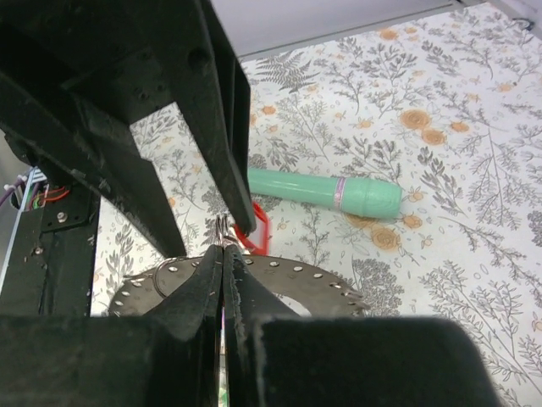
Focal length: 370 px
How far is the long mint-green pen-shaped tube displaced sideways from the gripper fingers? (in cm) No need to be exact. right by 15
how far in front of the tool tip is the long mint-green pen-shaped tube, along the approach
(in cm) No need to be exact. Leave out the unit. 19
